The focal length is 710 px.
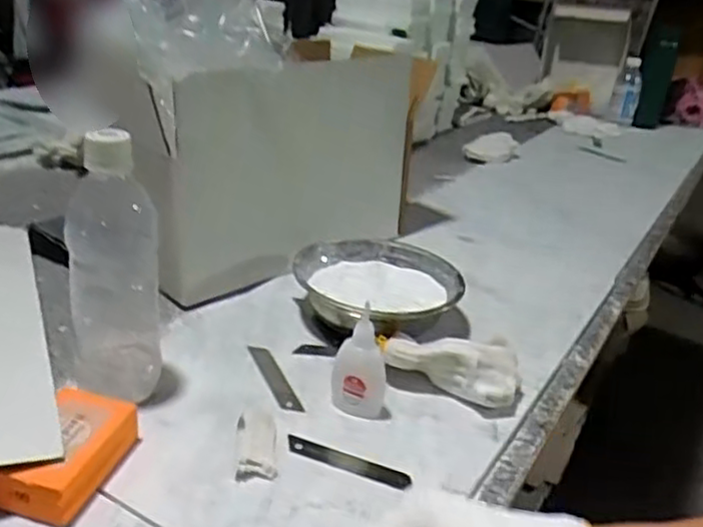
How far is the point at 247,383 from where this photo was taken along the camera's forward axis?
0.60 meters

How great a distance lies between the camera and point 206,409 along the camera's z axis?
1.838ft

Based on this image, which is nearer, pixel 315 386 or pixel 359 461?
pixel 359 461

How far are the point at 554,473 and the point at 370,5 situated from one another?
1082mm

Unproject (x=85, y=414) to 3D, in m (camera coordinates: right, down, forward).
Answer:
(-0.186, 0.106, 0.496)

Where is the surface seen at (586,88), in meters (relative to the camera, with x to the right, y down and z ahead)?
(0.706, -0.526, 2.127)

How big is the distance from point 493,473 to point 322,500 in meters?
0.14

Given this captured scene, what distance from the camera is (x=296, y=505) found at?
47.8 centimetres

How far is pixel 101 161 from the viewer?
1.603 ft

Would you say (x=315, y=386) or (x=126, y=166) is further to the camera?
(x=315, y=386)

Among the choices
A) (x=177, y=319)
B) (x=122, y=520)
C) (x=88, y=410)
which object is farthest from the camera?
(x=177, y=319)

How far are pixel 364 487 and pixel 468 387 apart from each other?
0.14 metres

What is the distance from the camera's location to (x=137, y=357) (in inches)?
23.19

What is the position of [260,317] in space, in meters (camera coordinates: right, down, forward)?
(-0.091, 0.054, 0.713)

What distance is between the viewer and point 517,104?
203.9cm

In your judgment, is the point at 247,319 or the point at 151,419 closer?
the point at 151,419

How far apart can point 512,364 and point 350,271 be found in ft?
0.74

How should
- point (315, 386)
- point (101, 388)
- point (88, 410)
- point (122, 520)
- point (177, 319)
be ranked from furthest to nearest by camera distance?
point (177, 319), point (315, 386), point (101, 388), point (88, 410), point (122, 520)

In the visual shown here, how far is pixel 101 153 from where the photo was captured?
0.49m

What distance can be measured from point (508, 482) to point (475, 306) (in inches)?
10.71

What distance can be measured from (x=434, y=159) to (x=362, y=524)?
96.8 cm

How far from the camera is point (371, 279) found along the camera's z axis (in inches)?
30.16

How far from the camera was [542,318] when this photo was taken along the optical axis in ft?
2.60
